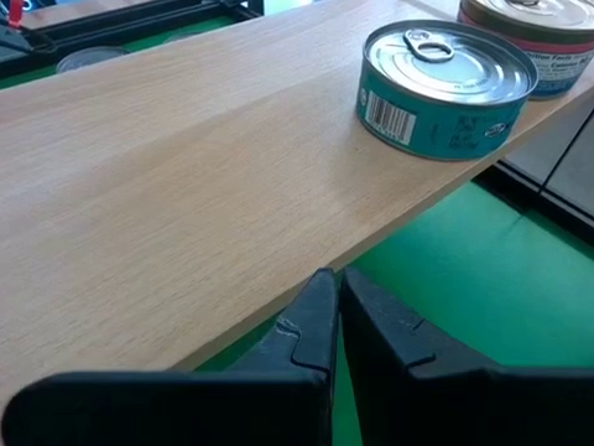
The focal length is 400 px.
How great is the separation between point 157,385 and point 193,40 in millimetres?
276

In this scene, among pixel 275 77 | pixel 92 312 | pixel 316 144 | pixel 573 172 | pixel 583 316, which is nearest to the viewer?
pixel 92 312

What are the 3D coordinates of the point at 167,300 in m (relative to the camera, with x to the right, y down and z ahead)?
(-0.045, 0.027, 0.142)

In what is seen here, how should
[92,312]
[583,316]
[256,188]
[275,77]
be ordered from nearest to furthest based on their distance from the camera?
[92,312], [256,188], [275,77], [583,316]

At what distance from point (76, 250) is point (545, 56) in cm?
24.4

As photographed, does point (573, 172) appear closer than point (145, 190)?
No

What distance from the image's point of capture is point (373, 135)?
0.678 ft

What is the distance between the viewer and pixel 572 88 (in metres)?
0.243

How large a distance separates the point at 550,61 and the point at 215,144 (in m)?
0.183

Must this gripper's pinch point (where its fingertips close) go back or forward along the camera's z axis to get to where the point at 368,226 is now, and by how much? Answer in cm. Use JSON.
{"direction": "forward", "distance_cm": 5.8}

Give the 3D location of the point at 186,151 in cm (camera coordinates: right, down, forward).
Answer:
(-5.3, -3.4, 19.4)

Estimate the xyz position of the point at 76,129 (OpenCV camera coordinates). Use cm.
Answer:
(-11.0, -4.7, 20.2)

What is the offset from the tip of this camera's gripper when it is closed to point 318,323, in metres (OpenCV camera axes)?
(-0.009, 0.000, -0.035)

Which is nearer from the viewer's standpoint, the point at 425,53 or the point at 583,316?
the point at 425,53

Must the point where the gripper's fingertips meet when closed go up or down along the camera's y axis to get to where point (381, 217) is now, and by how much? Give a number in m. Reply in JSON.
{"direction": "up", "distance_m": 0.020}

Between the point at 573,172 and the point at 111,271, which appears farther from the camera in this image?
the point at 573,172

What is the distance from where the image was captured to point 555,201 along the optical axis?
368mm

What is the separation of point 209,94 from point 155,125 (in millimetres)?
38

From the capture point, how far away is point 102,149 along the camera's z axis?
19.3 cm

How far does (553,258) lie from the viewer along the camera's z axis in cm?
34.2

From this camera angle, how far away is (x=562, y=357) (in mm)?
283

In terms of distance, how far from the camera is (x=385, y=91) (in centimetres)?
18.5

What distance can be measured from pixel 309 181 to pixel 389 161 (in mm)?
41

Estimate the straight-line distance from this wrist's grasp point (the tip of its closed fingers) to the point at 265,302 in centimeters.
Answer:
4.3

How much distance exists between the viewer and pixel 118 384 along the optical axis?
0.035m

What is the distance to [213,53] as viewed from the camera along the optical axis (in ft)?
0.842

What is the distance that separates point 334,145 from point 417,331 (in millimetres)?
143
